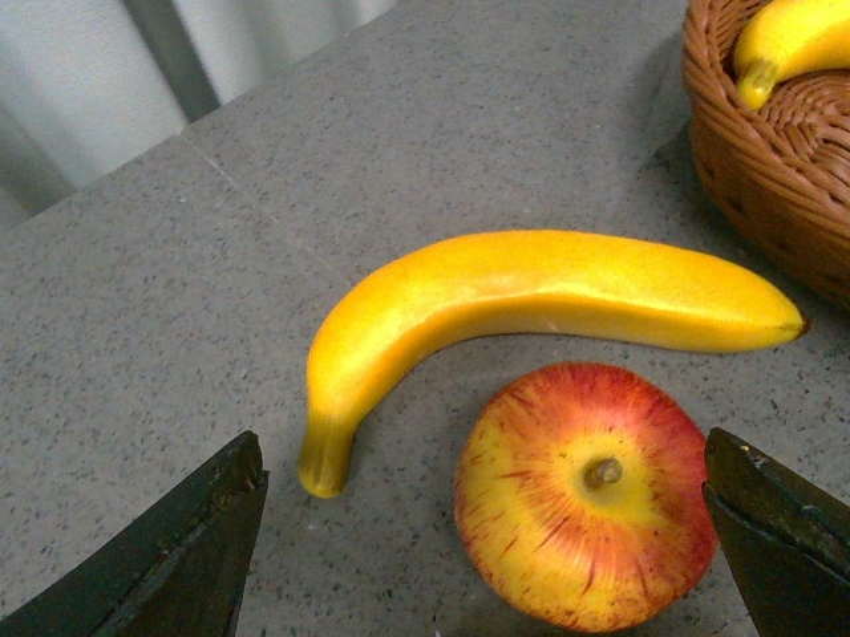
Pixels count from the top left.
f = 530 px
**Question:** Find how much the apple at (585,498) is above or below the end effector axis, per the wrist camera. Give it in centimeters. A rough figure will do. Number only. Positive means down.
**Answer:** 3

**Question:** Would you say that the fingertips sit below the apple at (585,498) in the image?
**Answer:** no

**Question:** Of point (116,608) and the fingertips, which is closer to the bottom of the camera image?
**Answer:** point (116,608)

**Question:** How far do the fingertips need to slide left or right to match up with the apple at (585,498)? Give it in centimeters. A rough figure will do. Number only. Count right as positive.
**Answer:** 3

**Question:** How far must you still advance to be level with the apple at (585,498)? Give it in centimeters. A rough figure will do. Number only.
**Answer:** 1

